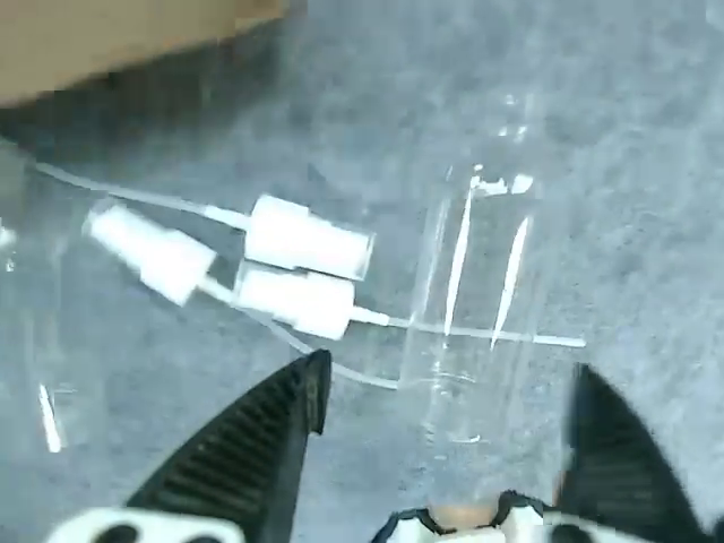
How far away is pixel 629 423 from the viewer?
95 millimetres

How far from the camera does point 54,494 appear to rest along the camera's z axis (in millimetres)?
246

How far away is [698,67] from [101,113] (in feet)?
0.615

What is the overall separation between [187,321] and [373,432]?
9.1cm

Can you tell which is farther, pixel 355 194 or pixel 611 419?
pixel 355 194

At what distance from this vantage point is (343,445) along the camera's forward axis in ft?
0.740

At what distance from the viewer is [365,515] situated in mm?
245

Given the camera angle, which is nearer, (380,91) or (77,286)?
(380,91)

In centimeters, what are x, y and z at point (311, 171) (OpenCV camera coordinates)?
(-2.1, -3.4, 17.2)

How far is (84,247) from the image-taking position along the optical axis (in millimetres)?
187

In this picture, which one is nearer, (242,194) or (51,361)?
(242,194)

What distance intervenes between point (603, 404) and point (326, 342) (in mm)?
119

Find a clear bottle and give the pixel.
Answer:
(475, 284)

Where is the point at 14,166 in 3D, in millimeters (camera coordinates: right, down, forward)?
(-123, -36, 175)

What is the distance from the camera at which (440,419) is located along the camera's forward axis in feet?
0.717

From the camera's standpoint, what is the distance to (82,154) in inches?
6.78

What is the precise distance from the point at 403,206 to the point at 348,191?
0.064ft

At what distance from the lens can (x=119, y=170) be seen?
0.174 metres
